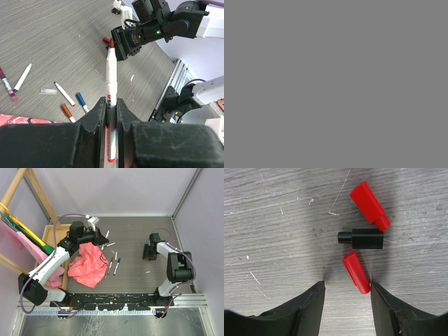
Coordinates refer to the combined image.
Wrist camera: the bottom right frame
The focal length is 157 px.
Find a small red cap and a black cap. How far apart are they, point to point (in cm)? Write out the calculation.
Small red cap: at (357, 273), depth ≈ 13.4 cm
Black cap: at (362, 239), depth ≈ 11.4 cm
Difference in the image plane ≈ 2.5 cm
Depth difference = 13.4 − 11.4 = 2.0 cm
Straight-line distance = √(difference in the image plane² + depth difference²) = √(2.5² + 2.0²) = 3.2 cm
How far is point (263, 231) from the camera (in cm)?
13.1
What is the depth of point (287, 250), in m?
0.139
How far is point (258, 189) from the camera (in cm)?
11.3
